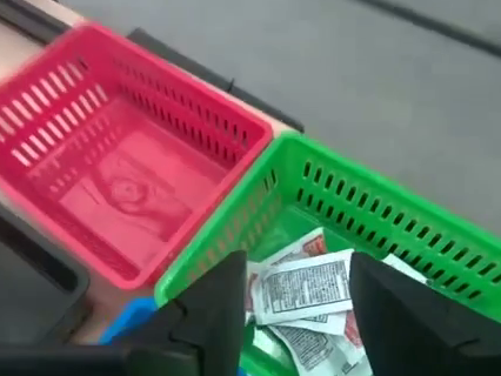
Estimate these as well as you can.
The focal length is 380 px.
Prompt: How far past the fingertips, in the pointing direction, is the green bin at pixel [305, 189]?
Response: The remaining forward travel before the fingers are even with the green bin at pixel [305, 189] is 4.7 inches.

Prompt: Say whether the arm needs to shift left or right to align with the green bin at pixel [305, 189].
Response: In this image, the green bin at pixel [305, 189] sits on the gripper's right.

